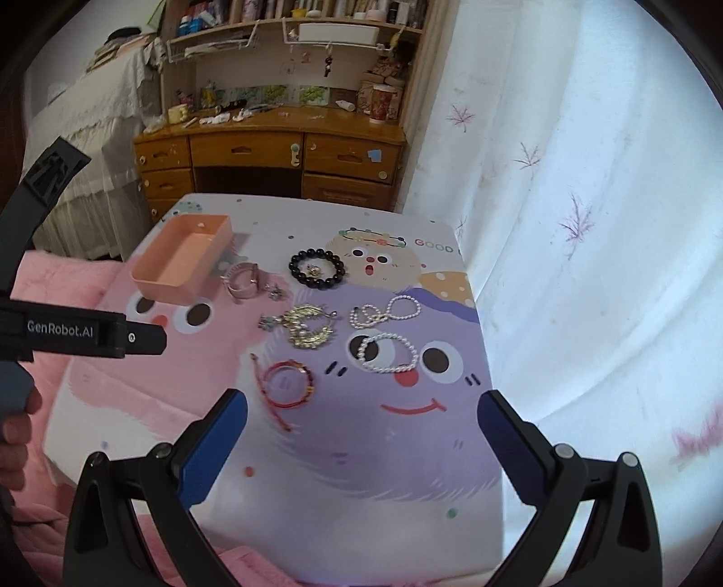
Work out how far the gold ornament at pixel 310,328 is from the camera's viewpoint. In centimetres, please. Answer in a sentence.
From the lens, the gold ornament at pixel 310,328 is about 37.3 cm away.
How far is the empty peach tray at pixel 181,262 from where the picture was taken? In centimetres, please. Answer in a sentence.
Measured from the camera, the empty peach tray at pixel 181,262 is 40.9 cm away.
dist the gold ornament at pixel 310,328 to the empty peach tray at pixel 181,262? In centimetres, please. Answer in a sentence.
Going straight from the gold ornament at pixel 310,328 to the empty peach tray at pixel 181,262 covers 27.5 cm.
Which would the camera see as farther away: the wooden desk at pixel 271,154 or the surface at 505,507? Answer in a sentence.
Between the surface at 505,507 and the wooden desk at pixel 271,154, the one that lies farther from the camera is the wooden desk at pixel 271,154.
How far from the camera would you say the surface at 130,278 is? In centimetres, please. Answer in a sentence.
The surface at 130,278 has a depth from the camera of 37.1 cm.
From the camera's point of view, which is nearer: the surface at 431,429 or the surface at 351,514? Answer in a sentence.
Measured from the camera, the closer of the surface at 431,429 and the surface at 351,514 is the surface at 351,514.
